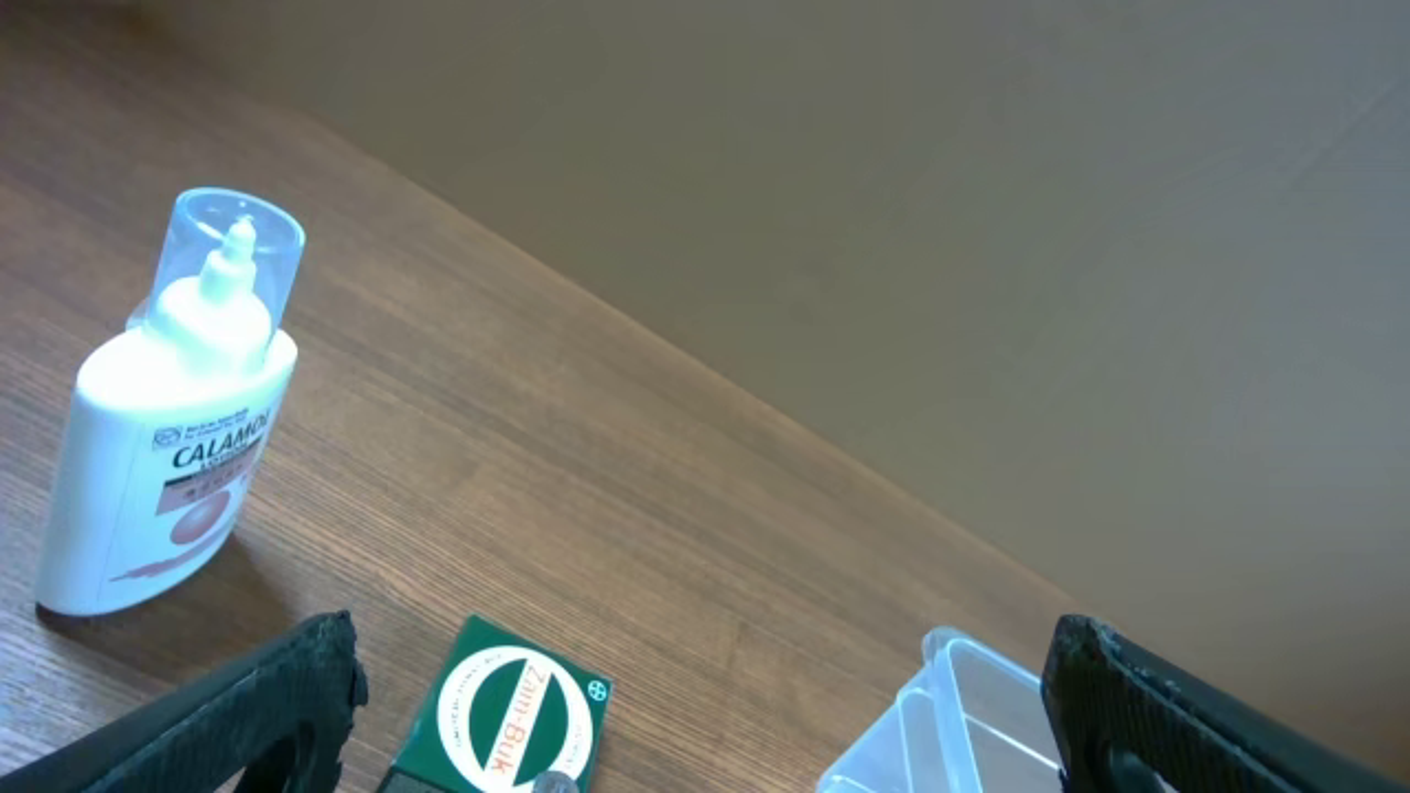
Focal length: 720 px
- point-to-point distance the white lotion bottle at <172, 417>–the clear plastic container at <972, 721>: 31.3cm
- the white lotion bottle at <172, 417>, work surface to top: 13.0cm
